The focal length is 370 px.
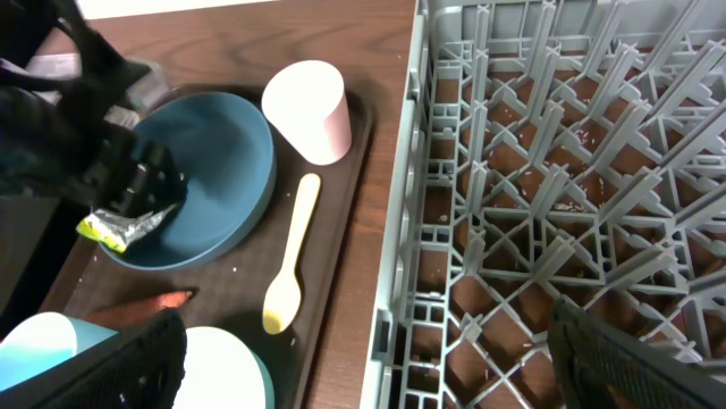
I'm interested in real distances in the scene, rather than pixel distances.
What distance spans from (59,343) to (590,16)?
22.09 inches

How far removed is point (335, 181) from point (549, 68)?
0.222 meters

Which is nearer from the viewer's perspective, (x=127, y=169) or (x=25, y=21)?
(x=25, y=21)

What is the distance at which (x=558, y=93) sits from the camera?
352 millimetres

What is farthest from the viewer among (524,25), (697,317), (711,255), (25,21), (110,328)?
(524,25)

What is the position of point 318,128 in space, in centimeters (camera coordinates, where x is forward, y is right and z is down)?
(32.5, -3.6, -6.5)

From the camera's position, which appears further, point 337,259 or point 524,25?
point 524,25

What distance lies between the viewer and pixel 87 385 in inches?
2.47

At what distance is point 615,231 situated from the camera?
0.294 m

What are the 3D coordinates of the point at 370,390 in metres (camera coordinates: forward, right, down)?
(0.204, 0.006, 0.104)

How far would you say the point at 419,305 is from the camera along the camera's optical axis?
301 mm

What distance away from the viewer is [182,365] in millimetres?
95

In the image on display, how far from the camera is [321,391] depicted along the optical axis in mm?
300

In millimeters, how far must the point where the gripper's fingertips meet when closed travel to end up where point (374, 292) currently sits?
236

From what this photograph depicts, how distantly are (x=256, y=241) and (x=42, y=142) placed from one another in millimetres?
185

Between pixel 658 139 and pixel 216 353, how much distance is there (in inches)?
16.25

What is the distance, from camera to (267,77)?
472 mm

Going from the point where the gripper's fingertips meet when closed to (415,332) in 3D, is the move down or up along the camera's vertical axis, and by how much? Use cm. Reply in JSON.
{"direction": "down", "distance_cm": 7.2}

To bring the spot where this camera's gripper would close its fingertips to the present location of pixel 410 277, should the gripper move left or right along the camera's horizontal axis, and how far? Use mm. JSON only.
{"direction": "right", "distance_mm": 41}

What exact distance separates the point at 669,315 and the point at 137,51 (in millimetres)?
702

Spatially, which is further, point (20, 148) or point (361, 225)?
point (361, 225)

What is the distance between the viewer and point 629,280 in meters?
0.254

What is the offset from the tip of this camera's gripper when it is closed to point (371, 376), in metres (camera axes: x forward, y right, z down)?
(0.112, 0.007, 0.063)

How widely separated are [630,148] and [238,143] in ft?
1.294

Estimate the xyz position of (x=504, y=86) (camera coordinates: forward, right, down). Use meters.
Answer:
(0.363, 0.144, -0.115)

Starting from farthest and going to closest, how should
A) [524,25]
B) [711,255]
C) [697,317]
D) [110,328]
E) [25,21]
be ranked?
[524,25] → [110,328] → [711,255] → [697,317] → [25,21]

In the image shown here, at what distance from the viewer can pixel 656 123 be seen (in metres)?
0.321
